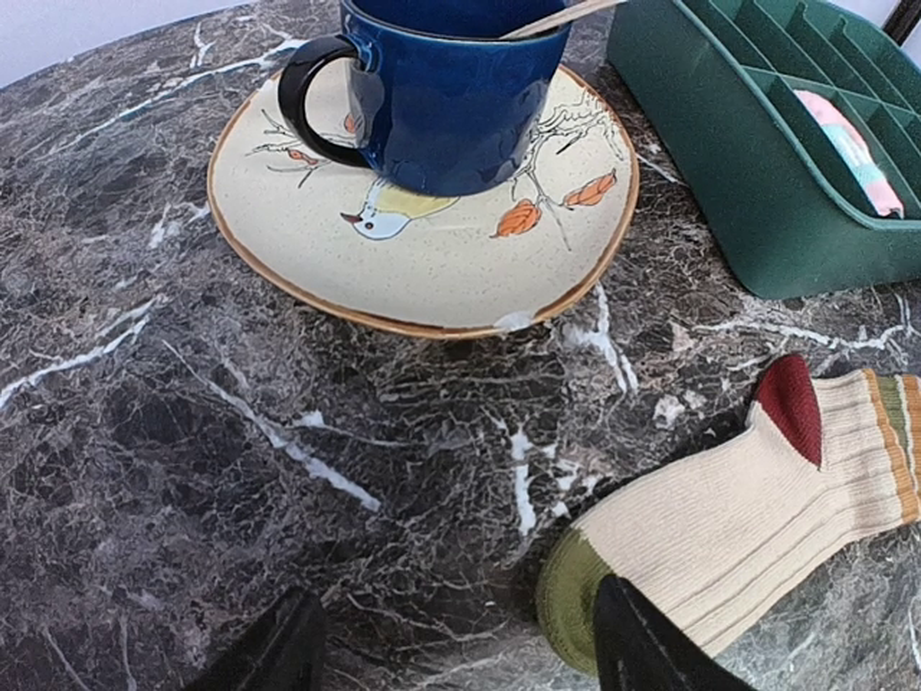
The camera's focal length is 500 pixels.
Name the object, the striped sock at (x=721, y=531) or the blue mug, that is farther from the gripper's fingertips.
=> The blue mug.
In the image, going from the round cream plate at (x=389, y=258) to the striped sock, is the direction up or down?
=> Down.
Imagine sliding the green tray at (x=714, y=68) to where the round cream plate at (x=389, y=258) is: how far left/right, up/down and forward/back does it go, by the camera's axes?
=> Left by 15.1 cm, then down by 9.6 cm, then forward by 1.4 cm.
